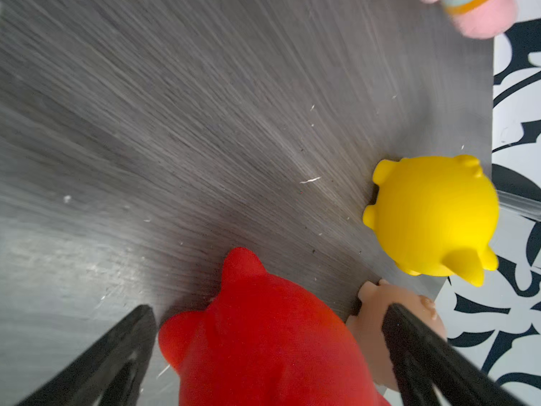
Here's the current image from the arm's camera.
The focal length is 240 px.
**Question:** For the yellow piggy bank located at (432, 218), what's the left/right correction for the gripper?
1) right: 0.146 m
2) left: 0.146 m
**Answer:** 1

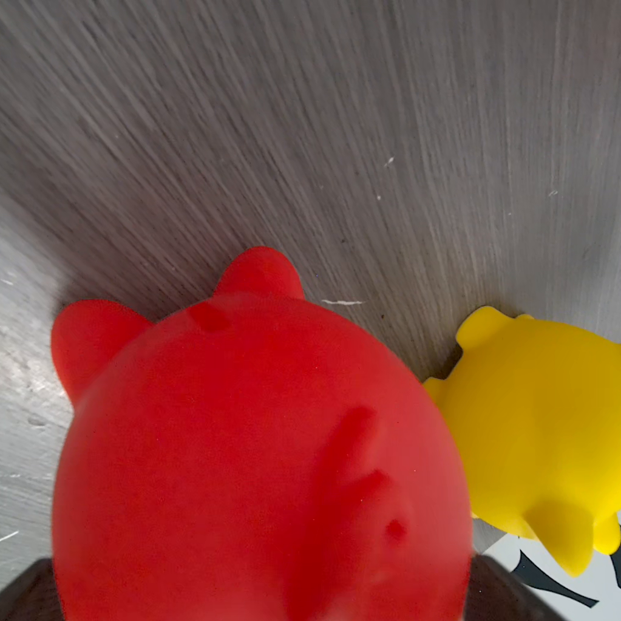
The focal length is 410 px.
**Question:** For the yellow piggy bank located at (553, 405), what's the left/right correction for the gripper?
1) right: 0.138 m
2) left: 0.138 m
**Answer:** 1

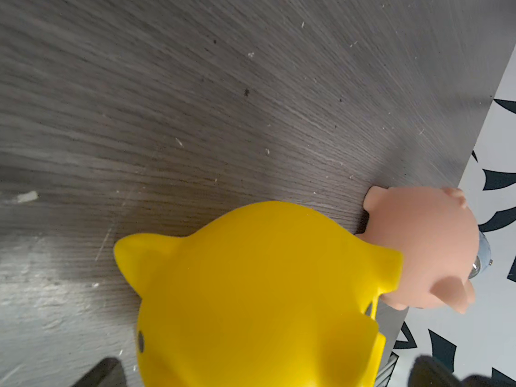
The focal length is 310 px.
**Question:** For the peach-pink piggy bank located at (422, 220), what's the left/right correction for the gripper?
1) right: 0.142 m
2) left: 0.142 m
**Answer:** 1

